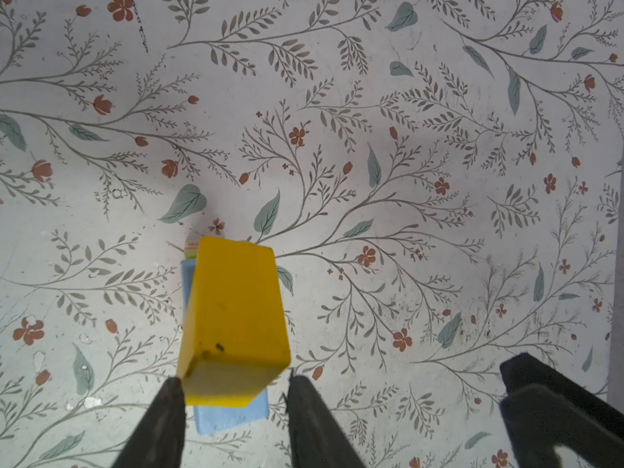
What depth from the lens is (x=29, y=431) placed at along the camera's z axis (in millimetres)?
166

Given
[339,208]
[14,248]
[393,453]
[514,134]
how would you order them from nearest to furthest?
[14,248]
[339,208]
[393,453]
[514,134]

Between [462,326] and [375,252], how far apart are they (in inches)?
4.43

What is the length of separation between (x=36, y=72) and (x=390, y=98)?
255 millimetres

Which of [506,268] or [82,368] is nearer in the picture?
[82,368]

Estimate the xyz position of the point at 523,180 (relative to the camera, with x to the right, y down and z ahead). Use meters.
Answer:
(0.190, -0.048, 0.342)

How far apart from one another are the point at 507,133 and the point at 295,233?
22.4 centimetres

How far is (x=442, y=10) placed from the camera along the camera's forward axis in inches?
11.28

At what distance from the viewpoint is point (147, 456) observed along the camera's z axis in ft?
0.20

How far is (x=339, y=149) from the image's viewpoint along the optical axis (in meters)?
0.25

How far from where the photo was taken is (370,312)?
0.28 m

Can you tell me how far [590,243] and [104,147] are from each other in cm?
46.0

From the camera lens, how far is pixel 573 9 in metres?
0.35

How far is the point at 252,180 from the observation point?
0.22 m

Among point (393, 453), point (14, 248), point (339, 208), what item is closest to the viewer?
point (14, 248)

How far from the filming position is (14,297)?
0.16m

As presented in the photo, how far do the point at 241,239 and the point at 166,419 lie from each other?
6.06 inches

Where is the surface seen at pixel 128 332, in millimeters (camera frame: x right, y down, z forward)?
(-122, 62, 189)

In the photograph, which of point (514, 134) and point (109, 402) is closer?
point (109, 402)

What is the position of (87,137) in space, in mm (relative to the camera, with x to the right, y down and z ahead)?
(-141, -57, 169)

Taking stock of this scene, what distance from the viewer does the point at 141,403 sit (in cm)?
19.7

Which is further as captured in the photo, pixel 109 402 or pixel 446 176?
pixel 446 176

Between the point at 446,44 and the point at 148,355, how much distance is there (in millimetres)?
333
